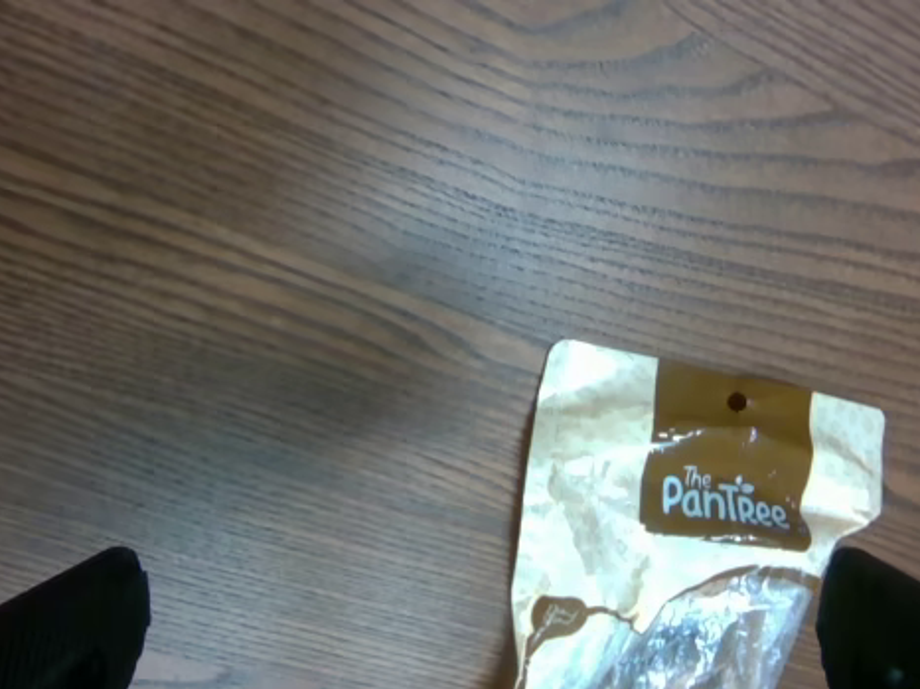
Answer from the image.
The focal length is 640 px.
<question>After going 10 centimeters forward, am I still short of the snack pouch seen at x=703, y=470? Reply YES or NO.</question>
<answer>YES</answer>
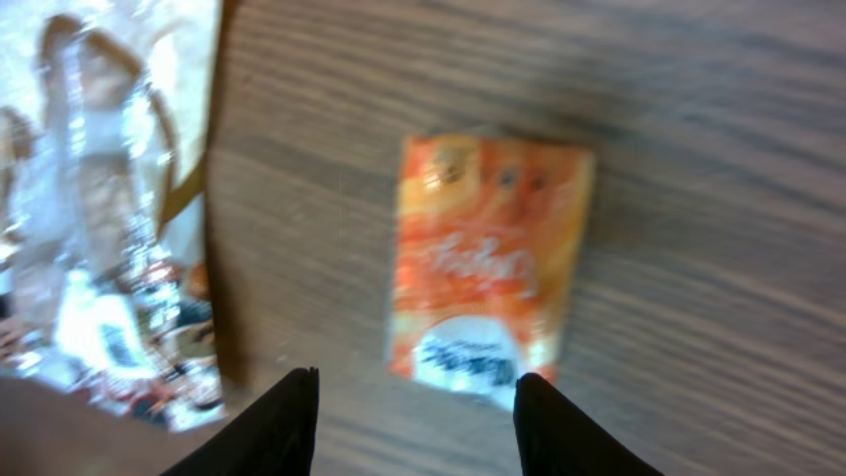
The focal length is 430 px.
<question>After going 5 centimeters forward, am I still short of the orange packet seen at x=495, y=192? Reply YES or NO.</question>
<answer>NO</answer>
